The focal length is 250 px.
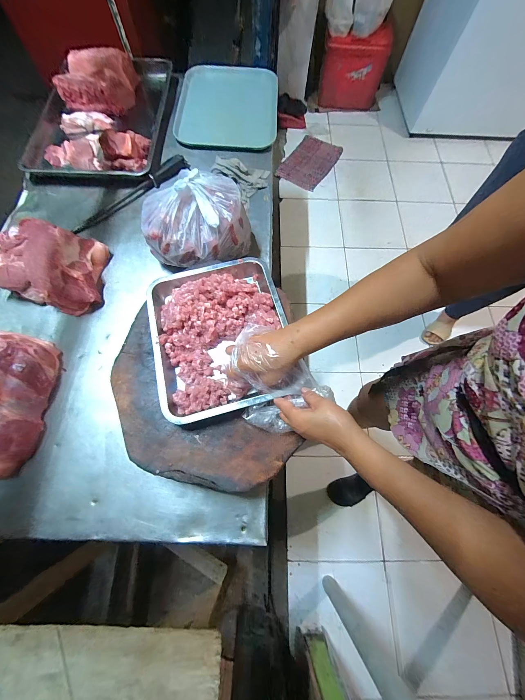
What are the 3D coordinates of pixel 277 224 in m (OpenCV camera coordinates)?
(0.091, -0.782, 1.554)

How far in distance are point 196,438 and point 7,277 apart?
0.596m

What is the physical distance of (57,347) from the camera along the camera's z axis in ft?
1.985

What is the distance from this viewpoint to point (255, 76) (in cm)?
92.7

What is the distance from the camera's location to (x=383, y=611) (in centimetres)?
93.4

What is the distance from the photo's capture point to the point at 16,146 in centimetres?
130.6

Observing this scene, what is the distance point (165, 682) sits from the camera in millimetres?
305

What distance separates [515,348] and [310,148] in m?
2.181

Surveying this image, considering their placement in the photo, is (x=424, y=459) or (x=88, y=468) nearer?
(x=424, y=459)

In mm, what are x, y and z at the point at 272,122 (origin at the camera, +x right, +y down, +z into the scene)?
(45, -1016, 1109)

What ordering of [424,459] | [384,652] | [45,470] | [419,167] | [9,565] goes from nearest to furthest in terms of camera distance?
[424,459] → [45,470] → [9,565] → [384,652] → [419,167]

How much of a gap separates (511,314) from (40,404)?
0.792 m

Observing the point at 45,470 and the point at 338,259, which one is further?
the point at 338,259

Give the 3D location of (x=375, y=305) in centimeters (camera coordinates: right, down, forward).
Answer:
(16.0, -6.3, 35.1)

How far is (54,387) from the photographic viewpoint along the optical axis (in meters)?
0.566

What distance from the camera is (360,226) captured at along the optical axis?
5.260 feet

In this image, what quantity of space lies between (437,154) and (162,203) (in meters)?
2.318

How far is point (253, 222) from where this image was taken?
2.501ft

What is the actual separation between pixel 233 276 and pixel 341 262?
1.131 metres

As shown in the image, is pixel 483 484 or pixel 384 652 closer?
pixel 483 484

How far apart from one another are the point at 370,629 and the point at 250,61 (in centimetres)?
289.9

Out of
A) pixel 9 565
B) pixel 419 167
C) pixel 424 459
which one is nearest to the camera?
pixel 424 459

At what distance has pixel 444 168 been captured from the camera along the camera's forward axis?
1808mm
